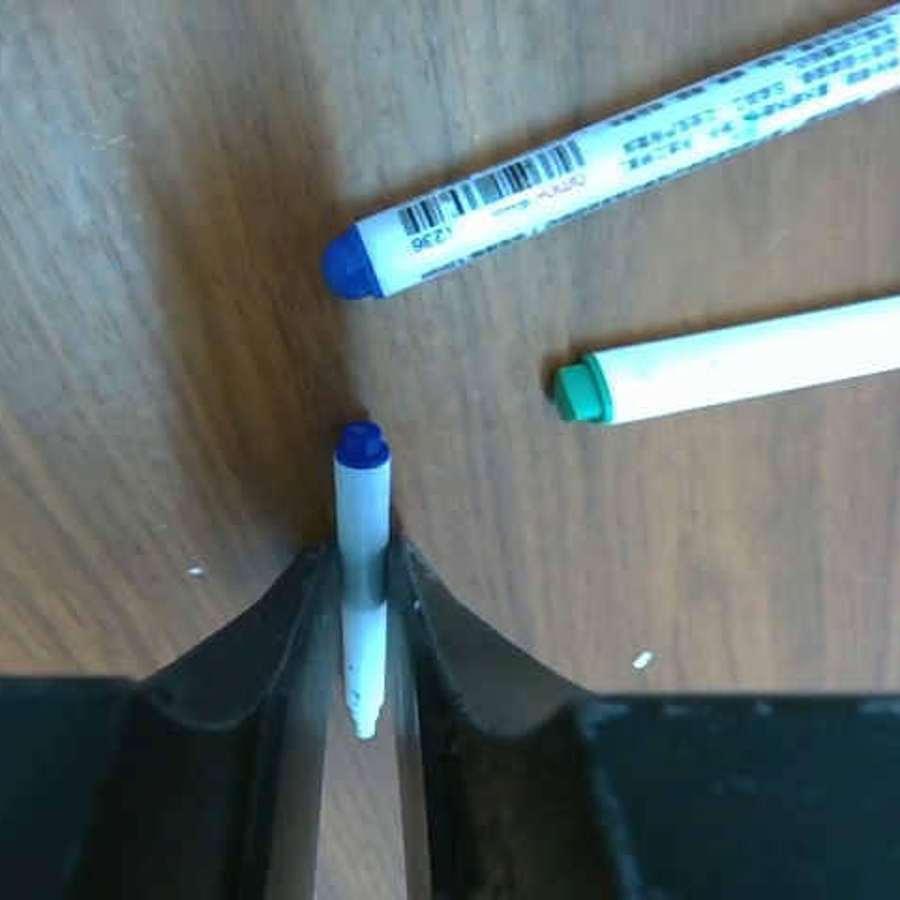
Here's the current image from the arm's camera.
Prompt: To help a person at the camera spot the small cap at pixel (582, 394), should I tell them it's right or left of the blue cap at pixel (349, 272)?
Response: right

Prompt: When the blue cap at pixel (349, 272) is spotted after the small cap at pixel (582, 394) during a straight side-to-side glance across the photo, toward which side, right or left, is the glance moving?
Response: left

